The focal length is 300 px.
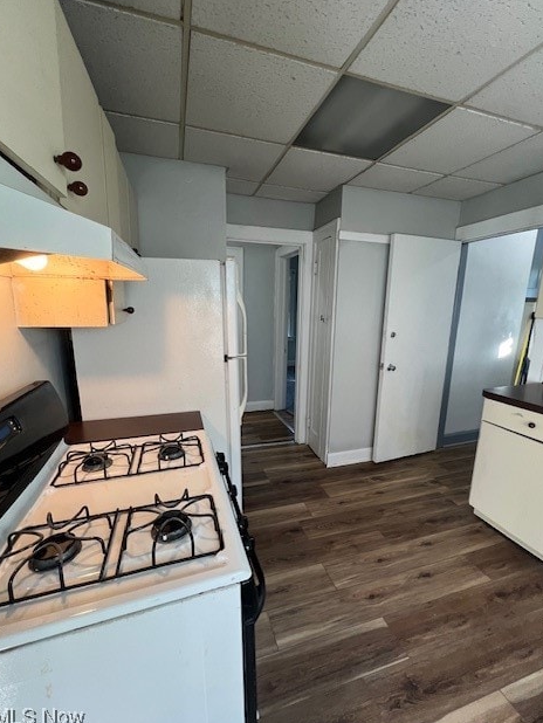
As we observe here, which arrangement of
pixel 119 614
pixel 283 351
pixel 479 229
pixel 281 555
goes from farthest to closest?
pixel 283 351 → pixel 479 229 → pixel 281 555 → pixel 119 614

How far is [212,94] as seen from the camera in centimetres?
131

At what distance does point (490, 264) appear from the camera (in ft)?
9.40

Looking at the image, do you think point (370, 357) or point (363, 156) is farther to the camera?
point (370, 357)

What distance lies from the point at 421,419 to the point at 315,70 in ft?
8.96

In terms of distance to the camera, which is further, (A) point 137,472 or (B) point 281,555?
(B) point 281,555

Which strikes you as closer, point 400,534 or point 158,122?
point 158,122

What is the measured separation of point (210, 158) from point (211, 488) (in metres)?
1.98

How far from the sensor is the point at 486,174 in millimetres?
2110

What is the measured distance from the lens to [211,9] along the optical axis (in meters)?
0.93

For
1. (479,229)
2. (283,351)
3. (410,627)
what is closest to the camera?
(410,627)

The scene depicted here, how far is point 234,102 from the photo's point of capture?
1361 millimetres

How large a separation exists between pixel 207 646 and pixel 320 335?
2.42 m

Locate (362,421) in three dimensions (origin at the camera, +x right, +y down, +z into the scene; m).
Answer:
(0.85, 0.57, 2.78)

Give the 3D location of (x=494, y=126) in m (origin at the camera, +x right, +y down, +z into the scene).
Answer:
(1.15, -1.21, 1.54)

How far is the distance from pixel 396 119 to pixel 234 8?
942mm

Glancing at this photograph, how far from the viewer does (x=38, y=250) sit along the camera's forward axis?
1.74ft

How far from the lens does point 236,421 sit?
1.74m

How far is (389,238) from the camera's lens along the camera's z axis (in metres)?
2.51

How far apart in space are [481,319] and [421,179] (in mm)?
1541

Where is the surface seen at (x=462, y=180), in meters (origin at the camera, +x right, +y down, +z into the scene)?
(1.42, -1.34, 2.22)

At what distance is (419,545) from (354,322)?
1.67 m

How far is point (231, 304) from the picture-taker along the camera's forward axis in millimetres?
1617
